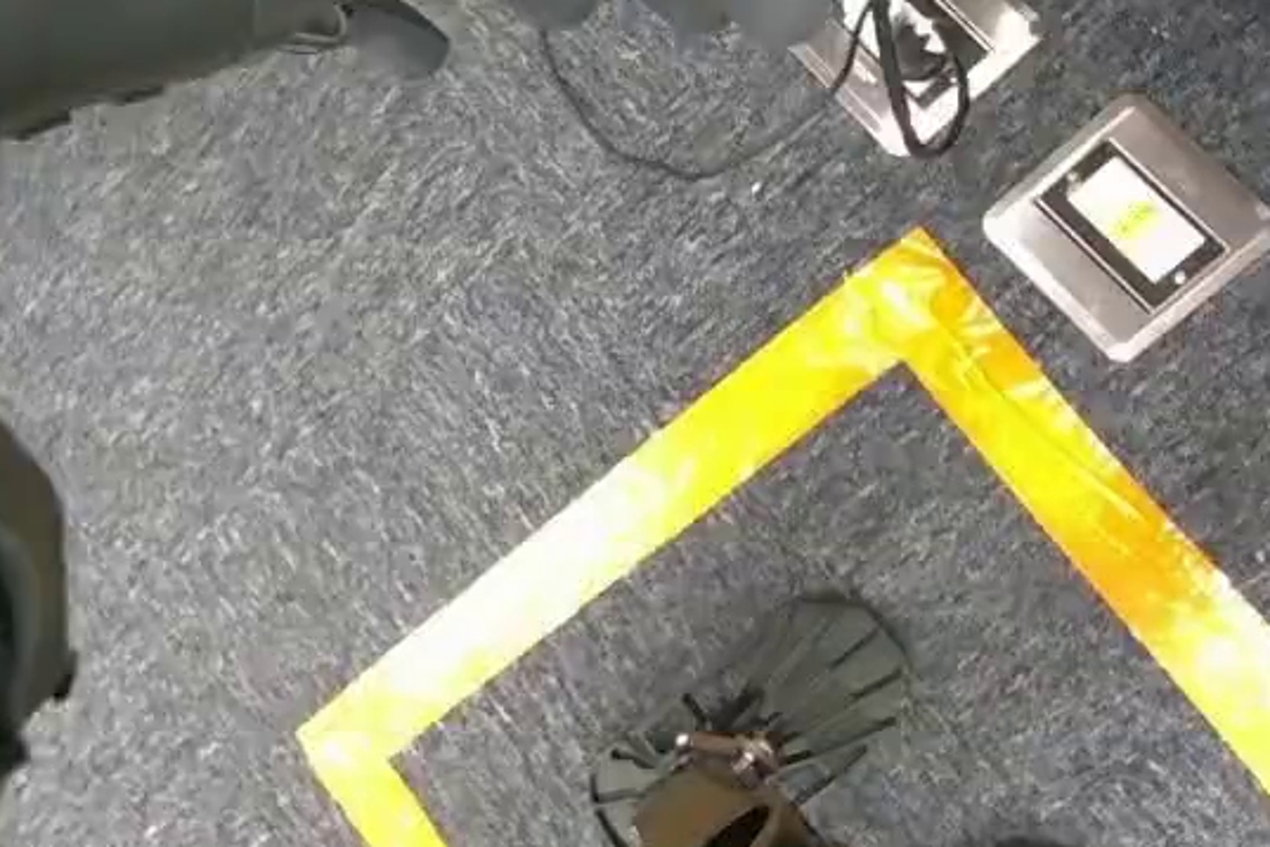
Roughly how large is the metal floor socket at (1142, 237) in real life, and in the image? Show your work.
Real span ≈ 11.5 cm
Opposite edges: (1058, 152), (1205, 300)
Span in the image = sqrt((1205 - 1058)^2 + (300 - 152)^2) = 209 px
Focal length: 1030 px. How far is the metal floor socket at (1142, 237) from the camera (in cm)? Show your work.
Distance from the camera = focal length * real span / span in the image = 1030 * 11.5 / 209 = 56.7 cm
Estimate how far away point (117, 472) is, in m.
0.809
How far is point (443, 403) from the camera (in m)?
0.714
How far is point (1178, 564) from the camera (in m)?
0.565
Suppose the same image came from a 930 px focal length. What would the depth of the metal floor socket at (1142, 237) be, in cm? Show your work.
Distance from the camera = focal length * real span / span in the image = 930 * 11.5 / 209 = 51.2 cm
